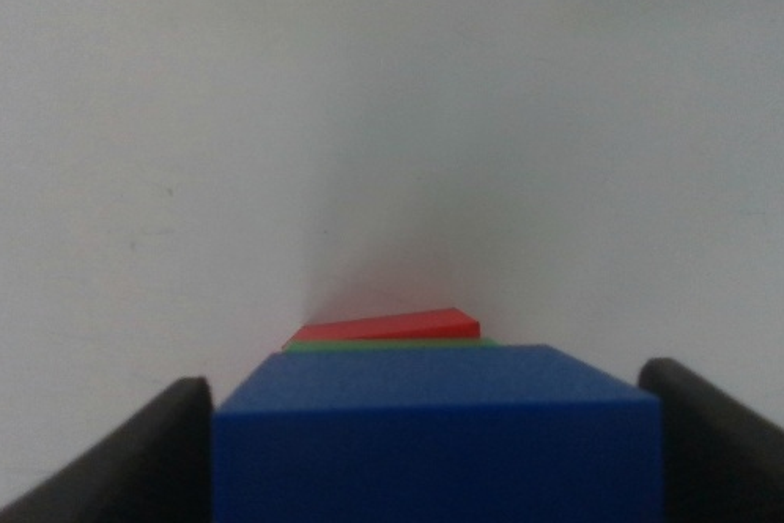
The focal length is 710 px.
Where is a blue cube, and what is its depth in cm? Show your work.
Position in the image: (463, 435)
Opposite edges: (213, 433), (660, 433)
Span in pixels = 660 - 213 = 447 px
Physical span ~ 6.5 cm
Distance from the camera = focal length * physical span / span in pixels = 710 * 6.5 / 447 = 10.3 cm
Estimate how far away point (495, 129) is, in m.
0.240
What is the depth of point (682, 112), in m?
0.246
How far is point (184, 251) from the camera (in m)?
0.227
